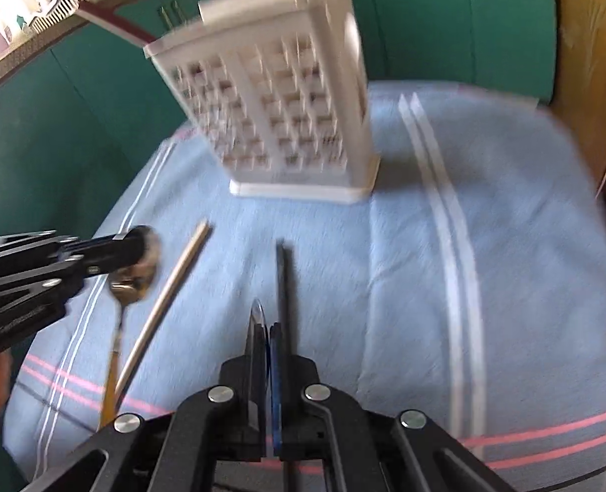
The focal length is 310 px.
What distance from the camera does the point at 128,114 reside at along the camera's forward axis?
61.5cm

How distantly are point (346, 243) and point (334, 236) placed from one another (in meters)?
0.011

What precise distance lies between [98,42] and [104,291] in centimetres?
63.1

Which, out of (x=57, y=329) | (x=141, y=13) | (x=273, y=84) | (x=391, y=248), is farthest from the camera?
(x=141, y=13)

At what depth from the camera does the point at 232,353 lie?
18.8 cm

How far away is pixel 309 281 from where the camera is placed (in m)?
0.209

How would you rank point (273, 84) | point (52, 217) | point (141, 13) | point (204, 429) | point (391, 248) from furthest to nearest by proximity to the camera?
point (141, 13) > point (52, 217) > point (391, 248) > point (273, 84) > point (204, 429)

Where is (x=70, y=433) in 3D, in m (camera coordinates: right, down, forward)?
(-0.188, 0.157, 0.162)

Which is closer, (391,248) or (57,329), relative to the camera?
(391,248)

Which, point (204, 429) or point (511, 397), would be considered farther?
point (511, 397)

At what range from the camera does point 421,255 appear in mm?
198

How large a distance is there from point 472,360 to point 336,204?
155mm

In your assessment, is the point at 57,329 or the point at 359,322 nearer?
the point at 359,322

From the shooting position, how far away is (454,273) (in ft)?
0.602

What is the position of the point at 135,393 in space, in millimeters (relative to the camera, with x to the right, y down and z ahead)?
(-120, 108, 181)

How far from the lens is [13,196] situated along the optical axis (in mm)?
388

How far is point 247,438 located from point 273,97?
0.624 feet

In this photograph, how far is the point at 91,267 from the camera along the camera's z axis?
0.128m

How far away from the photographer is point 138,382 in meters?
0.186

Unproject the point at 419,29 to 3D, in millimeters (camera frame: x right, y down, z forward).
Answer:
(546, -954, 1036)

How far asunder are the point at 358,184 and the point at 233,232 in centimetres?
11.1

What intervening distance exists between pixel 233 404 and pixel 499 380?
0.149 meters

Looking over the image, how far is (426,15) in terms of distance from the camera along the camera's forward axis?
96.7cm
